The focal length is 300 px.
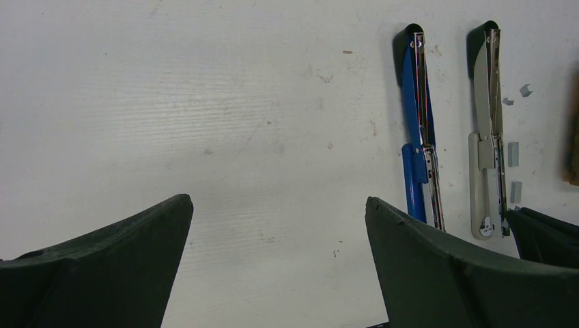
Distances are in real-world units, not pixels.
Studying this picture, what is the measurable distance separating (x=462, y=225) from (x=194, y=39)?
41.6 centimetres

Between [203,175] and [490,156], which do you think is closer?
[203,175]

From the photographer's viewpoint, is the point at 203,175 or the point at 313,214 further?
the point at 313,214

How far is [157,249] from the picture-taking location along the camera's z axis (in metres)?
0.11

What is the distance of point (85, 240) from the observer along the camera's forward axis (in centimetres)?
8.7

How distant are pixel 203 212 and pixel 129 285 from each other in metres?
0.23

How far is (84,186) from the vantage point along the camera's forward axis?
0.28m

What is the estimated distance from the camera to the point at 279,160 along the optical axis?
33.1cm

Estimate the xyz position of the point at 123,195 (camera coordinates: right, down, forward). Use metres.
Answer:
(-0.162, 0.028, 0.290)

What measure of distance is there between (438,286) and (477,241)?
427 mm

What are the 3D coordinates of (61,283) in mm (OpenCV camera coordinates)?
(-50, 26, 65)

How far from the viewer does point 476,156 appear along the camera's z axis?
0.40 meters

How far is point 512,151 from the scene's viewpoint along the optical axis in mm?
419

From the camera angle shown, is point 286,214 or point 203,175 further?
point 286,214

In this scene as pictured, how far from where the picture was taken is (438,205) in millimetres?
359

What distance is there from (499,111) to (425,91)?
0.391 ft

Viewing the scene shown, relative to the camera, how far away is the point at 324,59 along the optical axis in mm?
334

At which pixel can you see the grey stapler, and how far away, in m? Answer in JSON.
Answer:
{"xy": [489, 130], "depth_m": 0.379}
